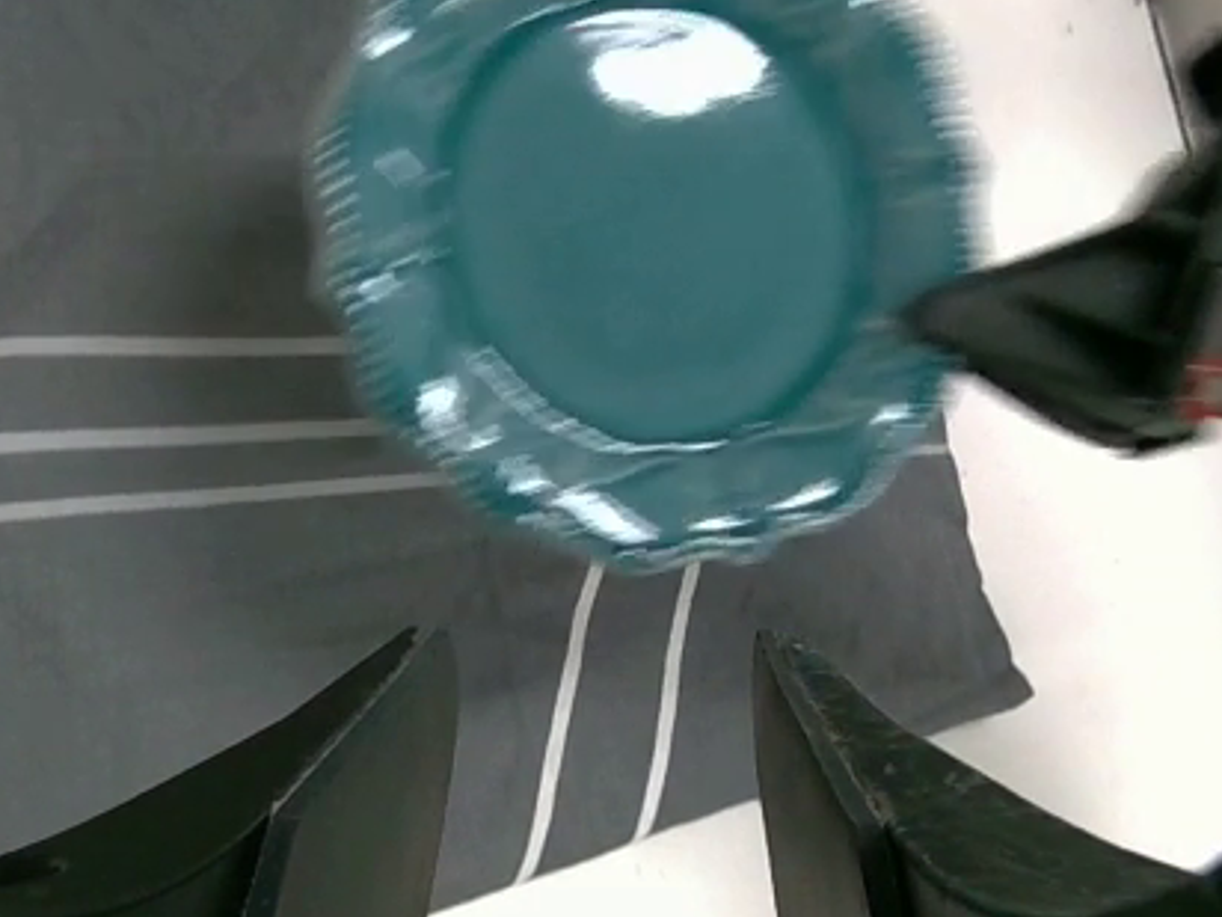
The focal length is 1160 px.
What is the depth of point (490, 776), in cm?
43.2
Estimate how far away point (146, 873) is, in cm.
7.3
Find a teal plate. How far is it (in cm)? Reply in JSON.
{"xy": [645, 167], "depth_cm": 34.9}
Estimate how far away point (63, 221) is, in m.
0.382
